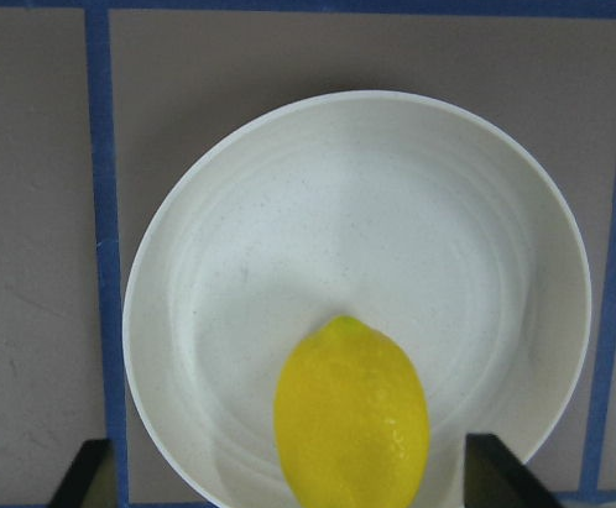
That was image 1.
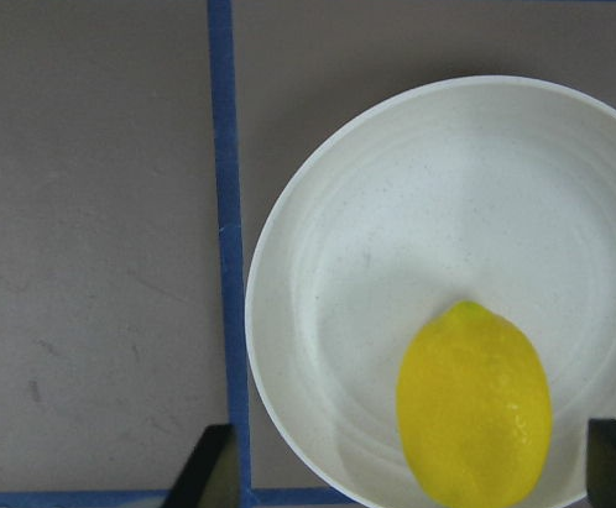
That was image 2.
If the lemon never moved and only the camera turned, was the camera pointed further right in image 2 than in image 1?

no

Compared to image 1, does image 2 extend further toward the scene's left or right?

left

